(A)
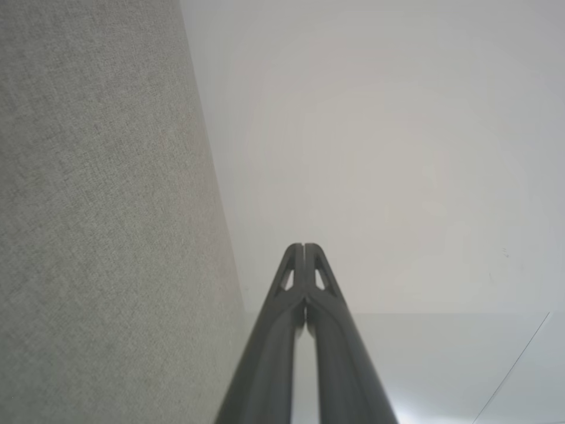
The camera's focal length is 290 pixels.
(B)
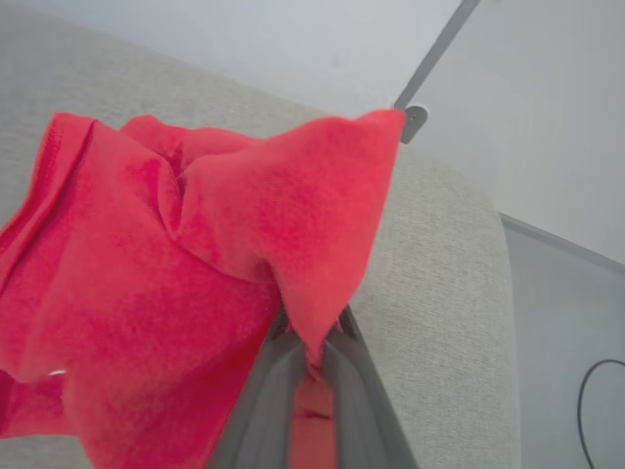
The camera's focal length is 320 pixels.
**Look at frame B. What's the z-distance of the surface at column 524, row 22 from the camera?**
The camera sees the surface at column 524, row 22 at a depth of 382 mm.

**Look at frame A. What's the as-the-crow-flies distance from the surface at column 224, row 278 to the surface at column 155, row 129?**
distance from the surface at column 224, row 278 to the surface at column 155, row 129 is roughly 227 mm

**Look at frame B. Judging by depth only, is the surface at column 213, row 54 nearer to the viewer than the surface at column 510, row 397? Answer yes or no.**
no

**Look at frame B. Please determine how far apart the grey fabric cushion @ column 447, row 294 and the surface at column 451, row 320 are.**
The estimated distance from the surface at column 451, row 320 to the grey fabric cushion @ column 447, row 294 is 23 mm.

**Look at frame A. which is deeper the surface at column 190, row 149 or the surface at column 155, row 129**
In terms of distance to the camera, between the surface at column 190, row 149 and the surface at column 155, row 129 the larger belongs to the surface at column 190, row 149.

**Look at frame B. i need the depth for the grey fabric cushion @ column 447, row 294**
The grey fabric cushion @ column 447, row 294 sits 284 mm from the camera.

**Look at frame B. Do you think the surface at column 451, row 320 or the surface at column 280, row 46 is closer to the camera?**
Comparing the surface at column 451, row 320 with the surface at column 280, row 46, the nearer to the camera is the surface at column 451, row 320.

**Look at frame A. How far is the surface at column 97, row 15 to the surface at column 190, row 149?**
The vector from the surface at column 97, row 15 to the surface at column 190, row 149 has a length of 136 mm.

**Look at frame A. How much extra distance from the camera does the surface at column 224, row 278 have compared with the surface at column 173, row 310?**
The front-to-back separation from the surface at column 173, row 310 back to the surface at column 224, row 278 is 140 mm.

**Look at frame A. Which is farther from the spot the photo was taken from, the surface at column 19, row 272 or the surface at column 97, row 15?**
Of the surface at column 19, row 272 and the surface at column 97, row 15, the more distant from the viewpoint is the surface at column 97, row 15.

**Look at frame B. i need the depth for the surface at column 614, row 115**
In camera coordinates, the surface at column 614, row 115 has a depth of 470 mm.

